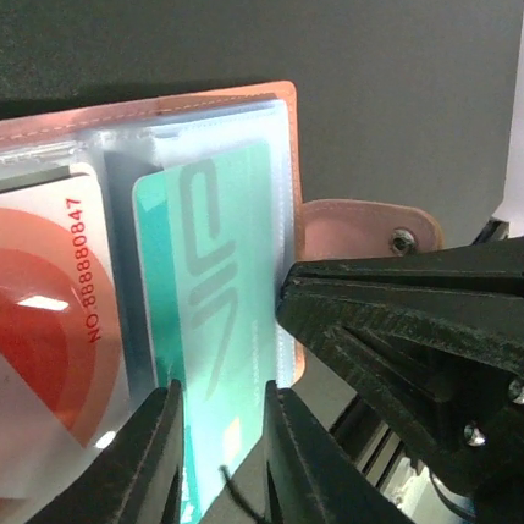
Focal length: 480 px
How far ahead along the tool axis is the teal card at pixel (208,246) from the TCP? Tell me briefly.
29 millimeters in the pointing direction.

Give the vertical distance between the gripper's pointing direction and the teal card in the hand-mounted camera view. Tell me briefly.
Should be 23 millimeters up.

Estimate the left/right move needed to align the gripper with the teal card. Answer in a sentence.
I'd say 4 millimeters left.

